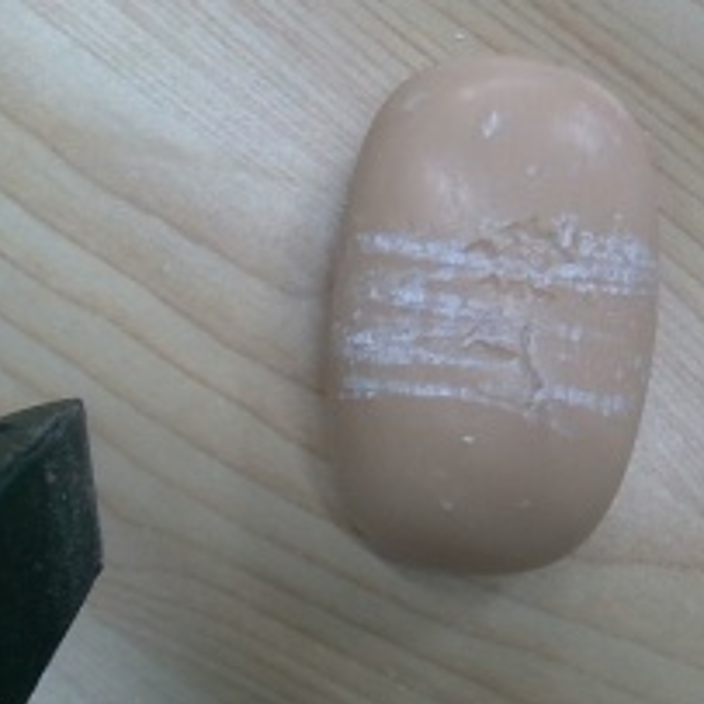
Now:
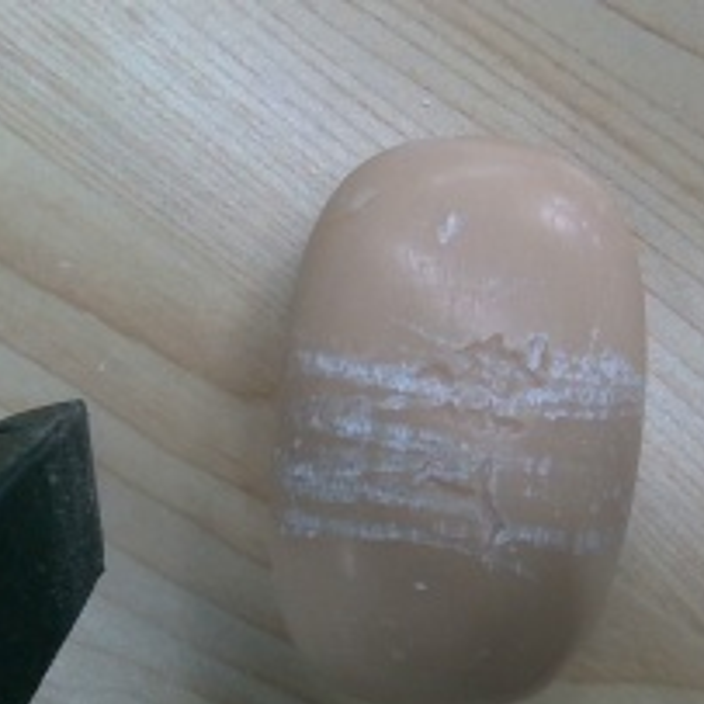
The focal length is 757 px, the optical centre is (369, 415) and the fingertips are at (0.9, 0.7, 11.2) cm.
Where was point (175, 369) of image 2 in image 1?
[233, 269]
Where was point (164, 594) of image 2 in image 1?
[219, 478]
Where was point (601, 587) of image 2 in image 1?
[624, 451]
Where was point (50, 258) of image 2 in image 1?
[121, 166]
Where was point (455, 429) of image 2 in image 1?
[499, 298]
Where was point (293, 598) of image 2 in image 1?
[350, 459]
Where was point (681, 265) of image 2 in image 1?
[683, 184]
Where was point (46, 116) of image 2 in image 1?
[120, 39]
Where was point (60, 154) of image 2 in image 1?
[132, 73]
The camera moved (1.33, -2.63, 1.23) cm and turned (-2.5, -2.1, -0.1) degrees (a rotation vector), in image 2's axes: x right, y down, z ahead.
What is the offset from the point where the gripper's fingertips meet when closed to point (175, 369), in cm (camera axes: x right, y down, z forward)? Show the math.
In image 1: (233, 269)
Lens distortion: small
Without the rotation = (233, 269) rotated by (2.5, 2.1, 0.1) degrees = (261, 235)
Shift in y = 235 − 369 = -134 px
Pixels from centre = 235 − 415 = -180 px
Depth = (focal length × move down − pixels from centre × move ahead) ÷ shift = (757 × (-2.63) − (-180) × 1.23) ÷ (-134) = (-1990.91 − (-221.4)) ÷ (-134) = -1769.51 ÷ (-134) = 13.2 cm
Right of the camera = (x − centre x) × depth ÷ focal length = (175 − 369) × 13.2 ÷ 757 = -3.4 cm
Down from the camera = (y − centre y) × depth ÷ focal length = (369 − 415) × 13.2 ÷ 757 = -0.8 cm
From the fingertips = (right, down, depth) − fingertips = (-3.4, -0.8, 13.2) − (0.9, 0.7, 11.2) = (-4.3, -1.5, 2.0) cm
Would closing now pinch that exact spot? no
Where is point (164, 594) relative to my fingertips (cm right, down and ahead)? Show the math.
In image 1: (219, 478)
Lens distortion: small
Without the rotation = (219, 478) rotated by (2.5, 2.1, 0.1) degrees = (248, 444)
Shift in y = 444 − 594 = -150 px
Pixels from centre = 444 − 415 = 29 px
Depth = (focal length × move down − pixels from centre × move ahead) ÷ shift = (757 × (-2.63) − 29 × 1.23) ÷ (-150) = (-1990.91 − 35.67) ÷ (-150) = -2026.58 ÷ (-150) = 13.5 cm
Right of the camera = (x − centre x) × depth ÷ focal length = (164 − 369) × 13.5 ÷ 757 = -3.7 cm
Down from the camera = (y − centre y) × depth ÷ focal length = (594 − 415) × 13.5 ÷ 757 = 3.2 cm
From the fingertips = (right, down, depth) − fingertips = (-3.7, 3.2, 13.5) − (0.9, 0.7, 11.2) = (-4.6, 2.5, 2.3) cm
Would closing now pinch that exact spot? no
